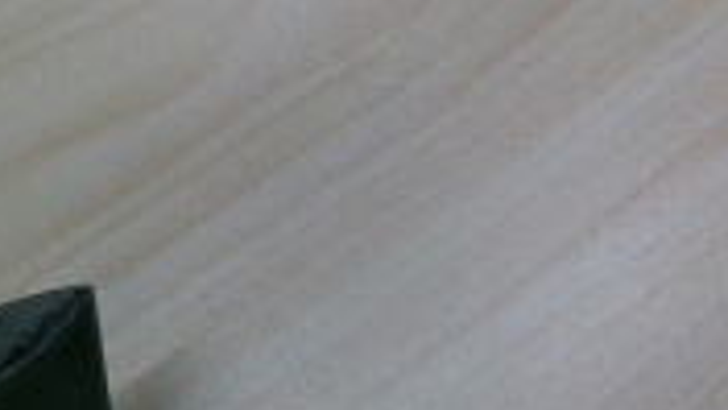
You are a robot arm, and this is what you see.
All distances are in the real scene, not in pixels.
how far is it pixel (721, 209) to pixel (155, 147)
No need to be exact. -> About 75 mm apart.
What distance is pixel (622, 283) from the camera at? No need to be exact. -> Its depth is about 108 mm.
Which would the camera see as farther away: pixel (291, 6) or pixel (721, 209)? -> Pixel (291, 6) is further away.
What distance separates pixel (155, 147) from the camera? No need to be exact. -> The depth is 124 mm.
Would pixel (167, 238) be more than 200 mm from the camera in this shot? -> no
What's the depth to pixel (490, 333)? No need to be exact. -> Close to 106 mm.
